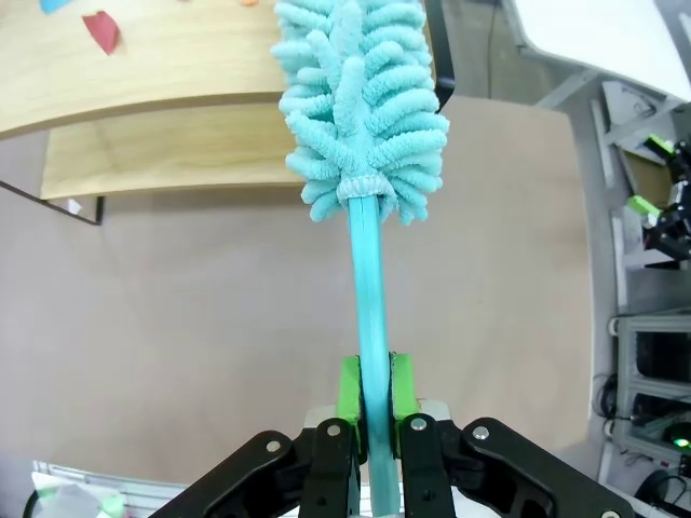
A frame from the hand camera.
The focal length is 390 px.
Input: How far does the spot at pixel x=622, y=62 lie from the point of view of this shot?
Output: 66.8 centimetres or so.
Input: How far is the teal duster located at x=363, y=97 from me, looking through this camera?
Output: Depth: 11.9 centimetres.
Input: What depth does the camera see the spot at pixel x=149, y=213 at?
Output: Close to 51.8 centimetres.
Input: Which is farther out, the spot at pixel x=220, y=435 or the spot at pixel x=606, y=245?
Output: The spot at pixel x=606, y=245 is further away.
Input: Does the spot at pixel x=97, y=130 or the spot at pixel x=455, y=121 sit farther from the camera?
Output: The spot at pixel x=455, y=121 is the more distant one.
Input: Depth estimate for the spot at pixel x=249, y=173, please.
Output: It's roughly 37.9 centimetres from the lens.
Input: How much is the distance from the spot at pixel x=249, y=173 to the teal duster located at x=363, y=97?
Output: Close to 28.3 centimetres.
